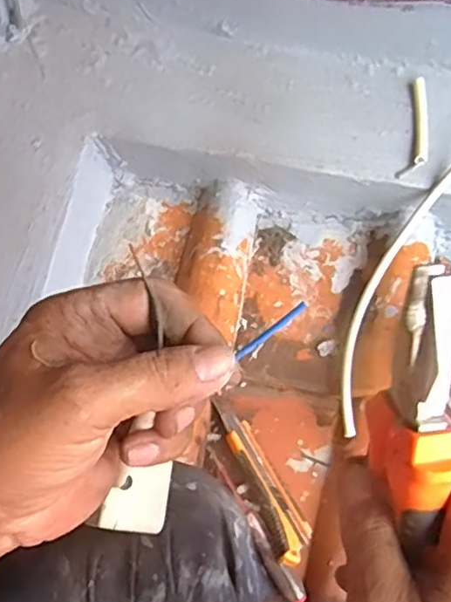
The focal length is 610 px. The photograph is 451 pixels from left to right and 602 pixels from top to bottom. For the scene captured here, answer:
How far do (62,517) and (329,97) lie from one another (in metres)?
0.495

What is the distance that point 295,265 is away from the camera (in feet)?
2.123

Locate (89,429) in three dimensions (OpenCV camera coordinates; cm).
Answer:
(-5.0, 4.7, 22.2)

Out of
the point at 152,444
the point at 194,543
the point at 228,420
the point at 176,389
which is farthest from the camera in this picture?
the point at 228,420

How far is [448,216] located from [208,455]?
0.336 meters

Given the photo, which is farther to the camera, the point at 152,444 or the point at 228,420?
the point at 228,420

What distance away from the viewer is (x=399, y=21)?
1.962ft

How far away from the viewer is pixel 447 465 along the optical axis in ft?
0.793

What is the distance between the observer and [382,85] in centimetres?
61.8

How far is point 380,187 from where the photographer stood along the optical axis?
1.978 ft

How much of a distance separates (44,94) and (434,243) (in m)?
0.423

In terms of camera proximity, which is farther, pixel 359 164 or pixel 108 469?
pixel 359 164

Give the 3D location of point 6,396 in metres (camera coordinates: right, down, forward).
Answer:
(-0.082, 0.036, 0.227)

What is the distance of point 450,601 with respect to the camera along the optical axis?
0.222m

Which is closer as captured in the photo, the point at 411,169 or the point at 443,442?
the point at 443,442

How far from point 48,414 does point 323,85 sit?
1.649ft

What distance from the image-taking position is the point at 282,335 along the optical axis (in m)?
0.623

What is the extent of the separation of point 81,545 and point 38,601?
46 millimetres

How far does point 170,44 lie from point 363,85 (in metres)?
0.197

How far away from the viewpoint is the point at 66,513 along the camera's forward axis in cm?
25.5

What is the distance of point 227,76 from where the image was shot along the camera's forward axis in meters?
0.624

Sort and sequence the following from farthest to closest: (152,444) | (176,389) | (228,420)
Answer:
1. (228,420)
2. (152,444)
3. (176,389)

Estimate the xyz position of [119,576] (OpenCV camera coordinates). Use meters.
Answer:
(-0.072, 0.187, 0.407)
